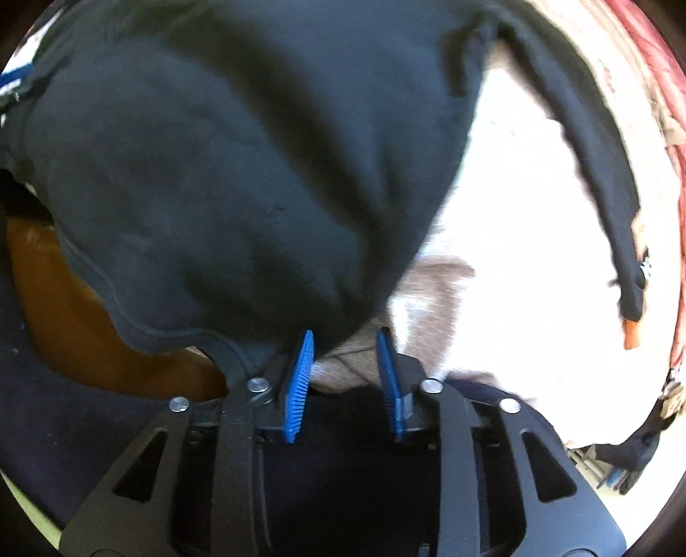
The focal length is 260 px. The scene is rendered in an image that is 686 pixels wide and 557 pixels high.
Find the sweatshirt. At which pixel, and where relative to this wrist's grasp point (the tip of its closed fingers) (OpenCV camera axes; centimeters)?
[240, 163], offset (-4.2, -8.0, -3.6)

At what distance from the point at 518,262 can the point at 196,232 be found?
0.160 meters

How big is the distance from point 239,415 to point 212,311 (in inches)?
2.46

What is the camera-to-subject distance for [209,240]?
0.325 ft

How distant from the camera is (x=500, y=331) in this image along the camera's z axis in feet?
0.408

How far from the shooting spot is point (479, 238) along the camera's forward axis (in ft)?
0.388

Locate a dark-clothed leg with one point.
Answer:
(64, 428)

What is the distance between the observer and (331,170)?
0.098m

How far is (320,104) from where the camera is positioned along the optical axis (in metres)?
0.088

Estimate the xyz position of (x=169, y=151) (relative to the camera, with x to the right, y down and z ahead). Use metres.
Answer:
(-0.074, -0.052, 0.086)

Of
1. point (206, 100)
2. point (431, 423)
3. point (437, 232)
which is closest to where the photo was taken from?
point (431, 423)

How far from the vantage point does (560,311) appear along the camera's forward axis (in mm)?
127

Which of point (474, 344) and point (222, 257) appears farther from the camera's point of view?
point (474, 344)

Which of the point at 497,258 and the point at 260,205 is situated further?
the point at 497,258

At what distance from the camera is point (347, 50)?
0.273ft

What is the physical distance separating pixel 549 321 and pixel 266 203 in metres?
0.173

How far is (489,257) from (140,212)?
6.69 inches

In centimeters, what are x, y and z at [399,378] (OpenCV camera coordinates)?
(1.9, 3.5, 8.0)

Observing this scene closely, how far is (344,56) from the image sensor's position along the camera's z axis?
84mm
